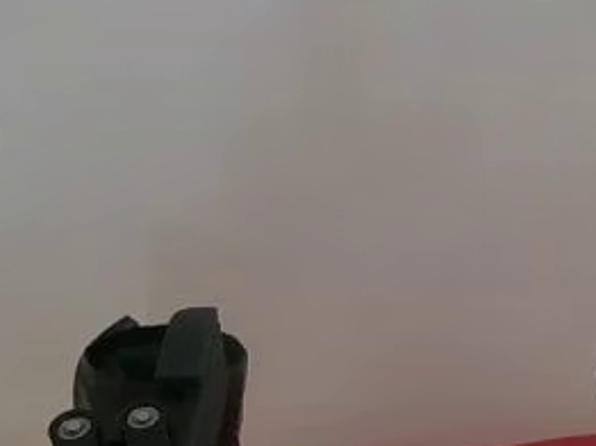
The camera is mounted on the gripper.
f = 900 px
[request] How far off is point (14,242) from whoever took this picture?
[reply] about 14.5 in
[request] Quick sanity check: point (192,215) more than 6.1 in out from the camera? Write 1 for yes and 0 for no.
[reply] 1
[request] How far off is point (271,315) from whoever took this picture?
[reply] about 15.9 in
